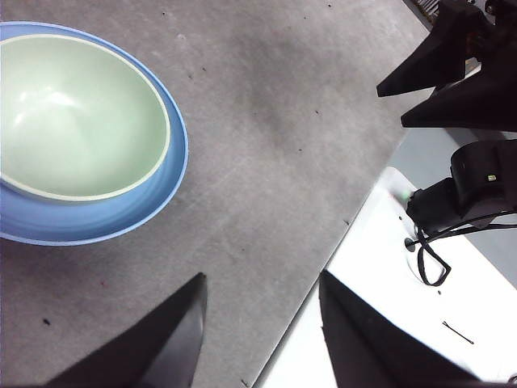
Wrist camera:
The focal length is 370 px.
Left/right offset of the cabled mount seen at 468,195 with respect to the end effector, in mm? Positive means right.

+229

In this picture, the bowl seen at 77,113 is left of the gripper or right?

left

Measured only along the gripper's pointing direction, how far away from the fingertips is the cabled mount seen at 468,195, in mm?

284

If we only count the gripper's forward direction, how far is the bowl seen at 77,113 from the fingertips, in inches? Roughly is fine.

7

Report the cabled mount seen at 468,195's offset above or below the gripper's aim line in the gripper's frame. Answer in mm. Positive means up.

-75

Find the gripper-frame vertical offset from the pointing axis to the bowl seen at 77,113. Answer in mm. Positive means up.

+29

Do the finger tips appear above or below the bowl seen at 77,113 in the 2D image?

below

